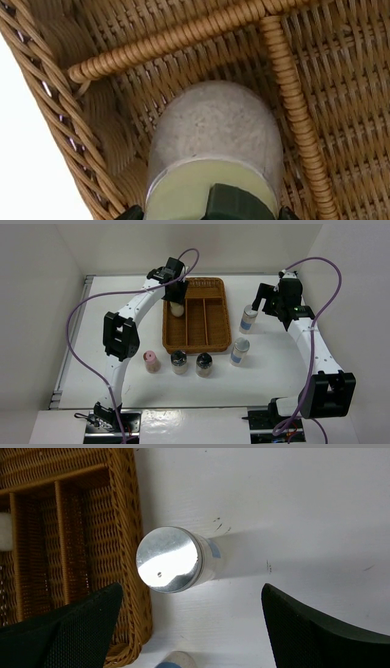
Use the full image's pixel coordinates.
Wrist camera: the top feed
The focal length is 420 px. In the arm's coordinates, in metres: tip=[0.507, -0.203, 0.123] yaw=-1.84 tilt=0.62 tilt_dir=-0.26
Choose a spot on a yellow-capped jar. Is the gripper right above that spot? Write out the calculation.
Yellow-capped jar: pixel (214, 134)
Going straight down, the gripper lands at: (208, 211)
Error right in the image ≈ 0.002 m
Error up in the image ≈ 0.027 m
Image right, in the arm's axes = (cos(yaw), sin(yaw)) = (cos(-1.84), sin(-1.84)) = (-0.266, -0.964)
Image up, in the arm's axes = (-sin(yaw), cos(yaw)) = (0.964, -0.266)
Move = error right × image right + error up × image up = 0.002 × (-0.266, -0.964) + 0.027 × (0.964, -0.266) = (0.025, -0.009) m
Target = tip + move = (0.507, -0.203) + (0.025, -0.009) = (0.532, -0.212) m
Length of the move = √(0.025² + (-0.009)²) = 0.027 m
Lined up (within 0.02 m)? 0.027 ≥ 0.02, so no
